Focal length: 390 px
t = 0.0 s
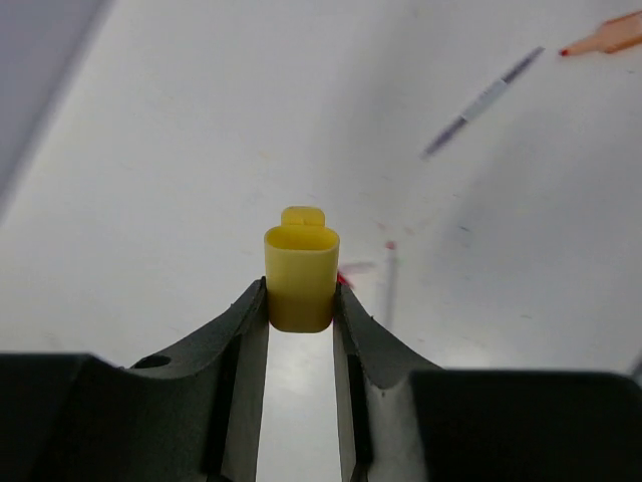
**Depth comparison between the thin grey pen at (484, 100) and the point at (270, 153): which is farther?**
the point at (270, 153)

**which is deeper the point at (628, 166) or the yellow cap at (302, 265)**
the point at (628, 166)

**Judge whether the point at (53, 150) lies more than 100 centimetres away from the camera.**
nope

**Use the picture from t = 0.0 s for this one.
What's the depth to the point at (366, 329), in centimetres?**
9.7 centimetres

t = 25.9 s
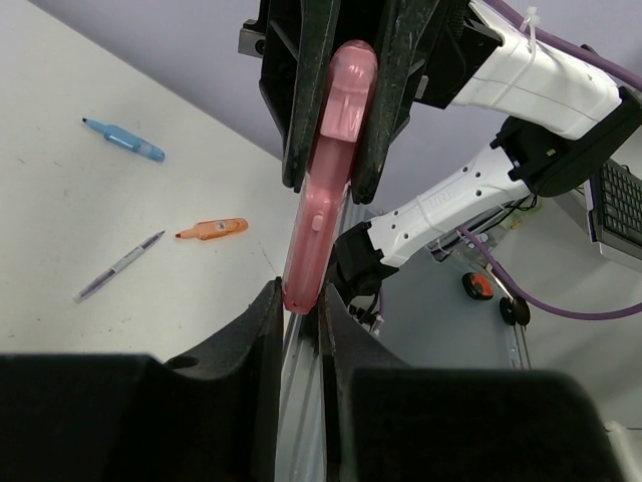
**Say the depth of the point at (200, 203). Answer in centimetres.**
60.2 centimetres

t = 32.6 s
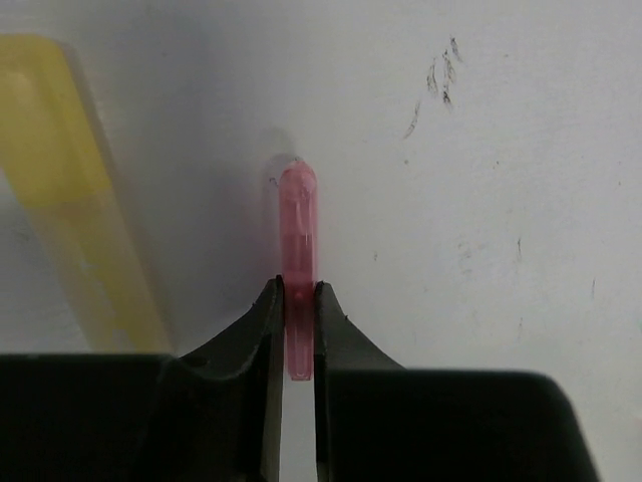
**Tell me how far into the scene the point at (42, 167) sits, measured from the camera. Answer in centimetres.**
10.5 centimetres

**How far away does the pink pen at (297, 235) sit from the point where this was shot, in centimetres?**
14.5 centimetres

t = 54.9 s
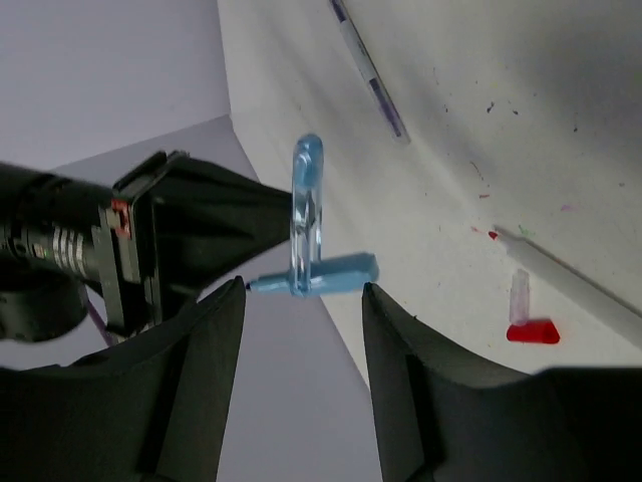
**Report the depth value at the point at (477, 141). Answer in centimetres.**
21.9 centimetres

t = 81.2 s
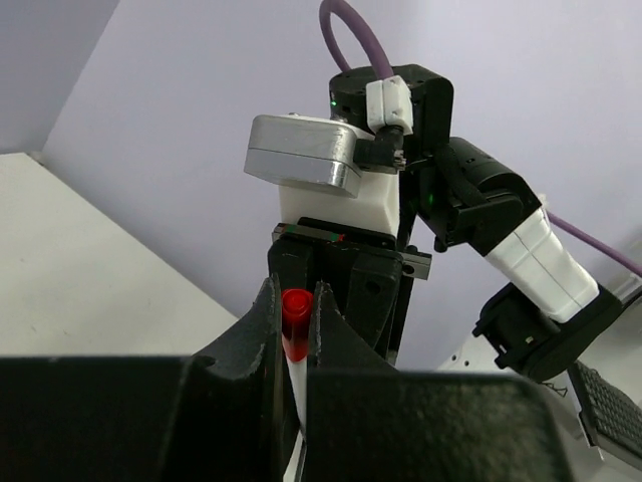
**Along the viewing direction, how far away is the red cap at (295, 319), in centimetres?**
10.9 centimetres

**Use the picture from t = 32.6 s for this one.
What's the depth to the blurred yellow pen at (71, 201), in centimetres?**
11.2 centimetres

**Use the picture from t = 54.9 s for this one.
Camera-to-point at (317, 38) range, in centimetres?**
33.8 centimetres

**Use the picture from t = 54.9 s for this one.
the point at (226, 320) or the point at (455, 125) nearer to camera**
the point at (226, 320)

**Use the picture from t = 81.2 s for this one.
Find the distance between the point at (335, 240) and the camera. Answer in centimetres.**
18.8 centimetres

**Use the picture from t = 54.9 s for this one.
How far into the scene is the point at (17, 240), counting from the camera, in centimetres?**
21.3 centimetres

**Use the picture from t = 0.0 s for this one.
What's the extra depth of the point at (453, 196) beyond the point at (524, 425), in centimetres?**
34.5 centimetres

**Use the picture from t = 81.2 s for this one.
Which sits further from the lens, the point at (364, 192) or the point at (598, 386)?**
the point at (598, 386)

